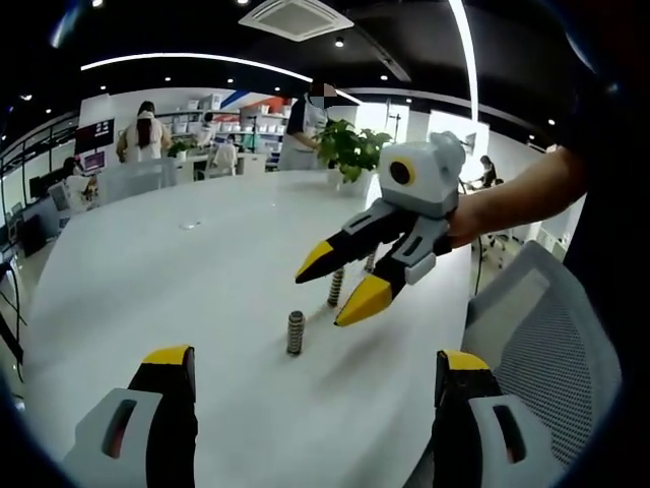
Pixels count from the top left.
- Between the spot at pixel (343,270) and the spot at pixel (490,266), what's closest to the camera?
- the spot at pixel (343,270)
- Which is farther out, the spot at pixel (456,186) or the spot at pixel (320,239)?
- the spot at pixel (320,239)
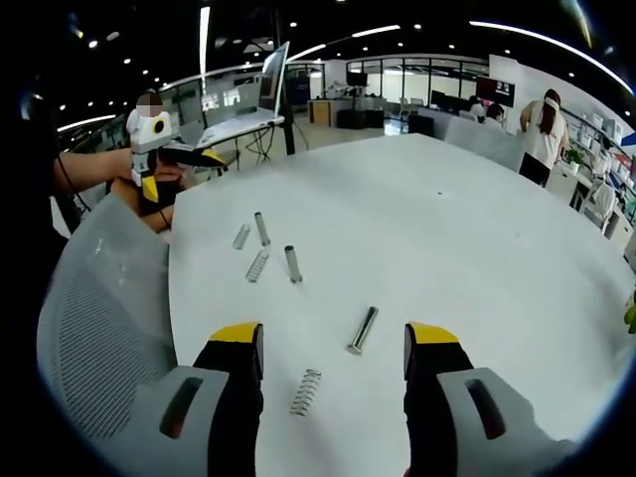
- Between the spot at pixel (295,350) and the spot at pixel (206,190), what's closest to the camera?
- the spot at pixel (295,350)
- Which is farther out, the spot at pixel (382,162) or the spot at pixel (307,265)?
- the spot at pixel (382,162)
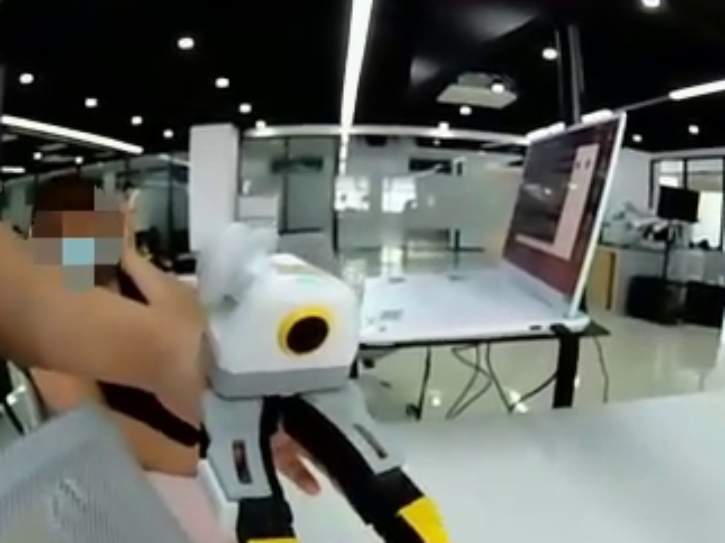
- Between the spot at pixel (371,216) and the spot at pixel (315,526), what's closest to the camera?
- the spot at pixel (315,526)
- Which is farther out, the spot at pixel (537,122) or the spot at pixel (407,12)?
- the spot at pixel (537,122)
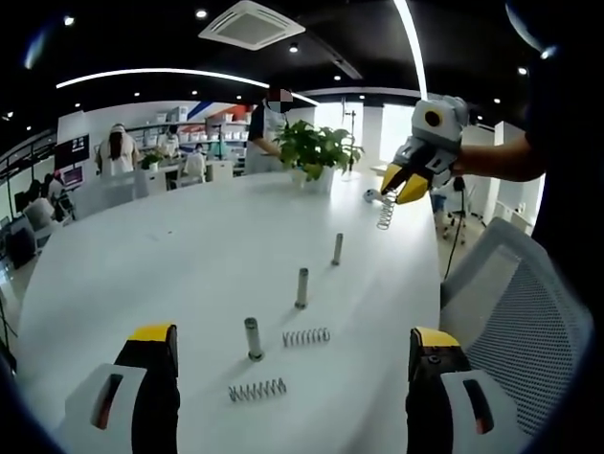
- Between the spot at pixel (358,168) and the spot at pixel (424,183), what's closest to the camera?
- the spot at pixel (424,183)
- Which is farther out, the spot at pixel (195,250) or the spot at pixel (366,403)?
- the spot at pixel (195,250)
